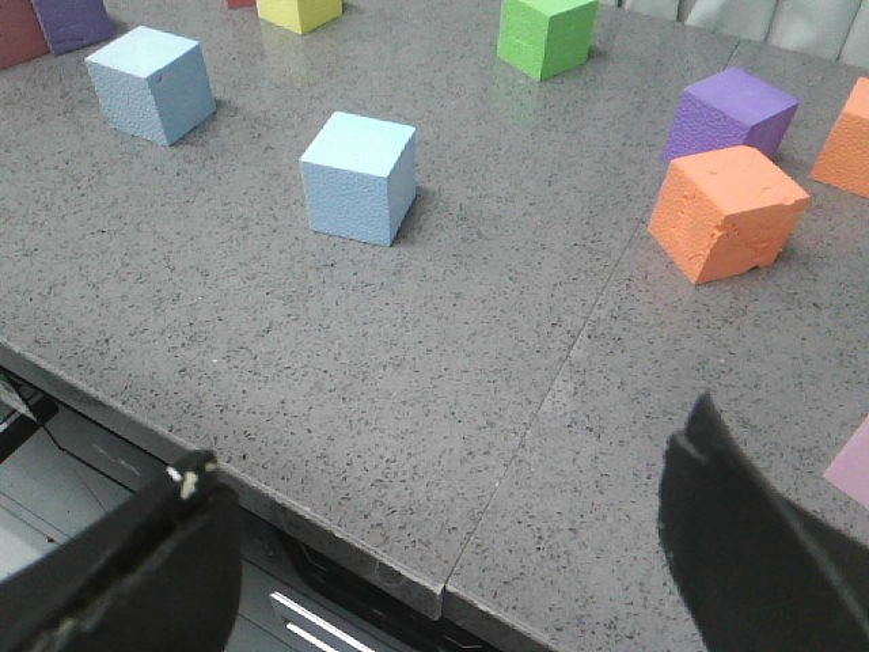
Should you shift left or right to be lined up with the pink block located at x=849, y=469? For the pink block located at x=849, y=469, it's right.
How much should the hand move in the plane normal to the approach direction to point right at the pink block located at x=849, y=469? Move the gripper 20.5 cm to the right and 12.2 cm down.
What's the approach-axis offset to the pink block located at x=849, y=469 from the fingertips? Roughly 19.1 cm ahead of the tips.
